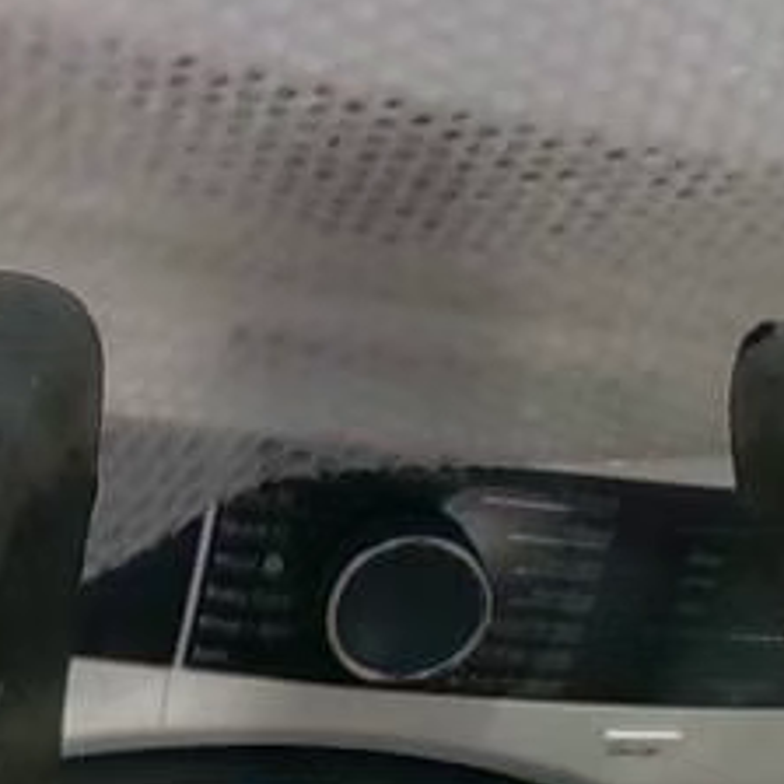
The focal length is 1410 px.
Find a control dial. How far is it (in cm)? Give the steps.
Position in the image: (411, 589)
Edge pixels: (326, 621), (487, 584)
Size in the image = sqrt((487 - 326)**2 + (621 - 584)**2) = 165 px
True size ~ 4.8 cm
Depth = focal length * true size / size in the image = 1410 * 4.8 / 165 = 41.0 cm
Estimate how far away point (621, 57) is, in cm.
28.3
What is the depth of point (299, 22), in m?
0.28
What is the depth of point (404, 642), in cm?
41.4
